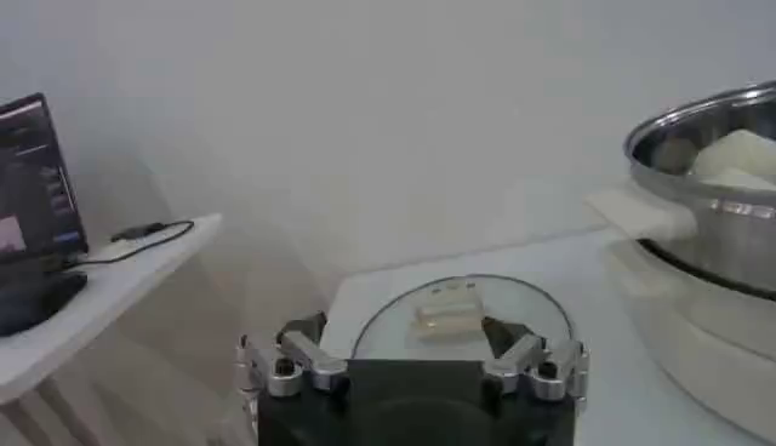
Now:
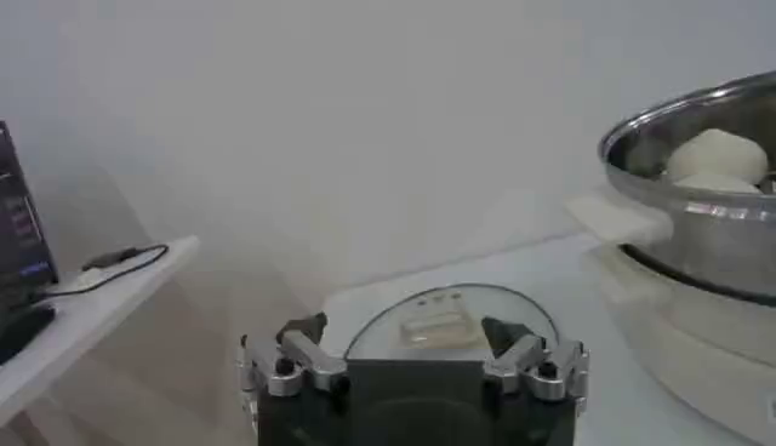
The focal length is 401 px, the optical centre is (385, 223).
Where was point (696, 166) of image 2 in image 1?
[724, 167]
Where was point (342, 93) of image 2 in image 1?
[368, 80]
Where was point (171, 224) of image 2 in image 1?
[195, 202]
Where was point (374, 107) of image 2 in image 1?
[399, 95]
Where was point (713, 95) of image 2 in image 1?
[745, 96]
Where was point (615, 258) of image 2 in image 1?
[634, 253]
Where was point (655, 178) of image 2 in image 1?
[680, 175]
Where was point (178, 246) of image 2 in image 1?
[203, 223]
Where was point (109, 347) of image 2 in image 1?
[131, 318]
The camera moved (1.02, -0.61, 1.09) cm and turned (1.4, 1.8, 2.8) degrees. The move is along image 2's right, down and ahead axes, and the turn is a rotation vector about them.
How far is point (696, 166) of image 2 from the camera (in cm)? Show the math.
Match in image 1: (724, 167)
Lens distortion: small
Corrected for the turn = (724, 167) rotated by (-1.4, -1.8, -2.8) degrees = (699, 163)
Parallax in x = 699 − 696 = 3 px, too small to triangulate
Estimated depth ≈ 36.9 cm
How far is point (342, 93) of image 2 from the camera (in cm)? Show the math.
Match in image 1: (368, 80)
Lens distortion: small
Corrected for the turn = (368, 80) rotated by (-1.4, -1.8, -2.8) degrees = (349, 92)
Parallax in x = 349 − 342 = 7 px, too small to triangulate
Estimated depth ≈ 63.3 cm
